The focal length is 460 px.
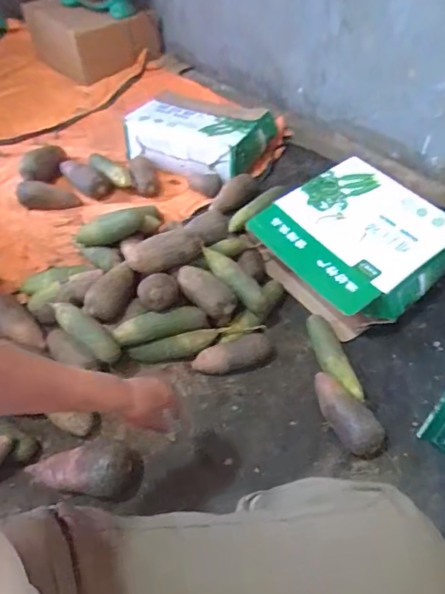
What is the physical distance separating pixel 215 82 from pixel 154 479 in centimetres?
128.9

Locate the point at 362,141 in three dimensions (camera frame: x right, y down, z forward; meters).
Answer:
(0.418, -0.458, 1.359)

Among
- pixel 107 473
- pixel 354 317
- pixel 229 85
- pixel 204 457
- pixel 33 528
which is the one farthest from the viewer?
pixel 229 85

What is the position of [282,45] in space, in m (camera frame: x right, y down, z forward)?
(0.182, -0.747, 1.386)

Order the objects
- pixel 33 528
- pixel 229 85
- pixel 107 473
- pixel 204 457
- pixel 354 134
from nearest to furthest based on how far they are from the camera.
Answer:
pixel 33 528, pixel 107 473, pixel 204 457, pixel 354 134, pixel 229 85

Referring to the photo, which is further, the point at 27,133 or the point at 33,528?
the point at 27,133

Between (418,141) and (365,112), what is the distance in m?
0.173

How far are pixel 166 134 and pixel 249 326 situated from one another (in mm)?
615

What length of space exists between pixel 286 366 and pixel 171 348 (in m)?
0.240

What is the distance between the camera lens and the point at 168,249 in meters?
0.946

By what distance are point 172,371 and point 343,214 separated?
51.8 cm

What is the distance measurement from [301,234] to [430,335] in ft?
1.166

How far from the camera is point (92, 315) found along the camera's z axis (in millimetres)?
914

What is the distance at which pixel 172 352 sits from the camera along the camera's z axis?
924 millimetres

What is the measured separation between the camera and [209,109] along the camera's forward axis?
1325 millimetres

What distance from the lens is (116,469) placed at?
0.742 m

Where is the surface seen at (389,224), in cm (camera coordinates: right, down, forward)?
(36.5, -15.6, 98.6)

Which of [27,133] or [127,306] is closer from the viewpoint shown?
[127,306]

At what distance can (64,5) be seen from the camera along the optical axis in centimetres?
152.1

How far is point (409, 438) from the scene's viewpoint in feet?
2.695

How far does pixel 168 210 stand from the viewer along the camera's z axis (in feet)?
4.027

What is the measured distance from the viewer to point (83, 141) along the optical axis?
138.7cm

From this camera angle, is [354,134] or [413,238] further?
[354,134]
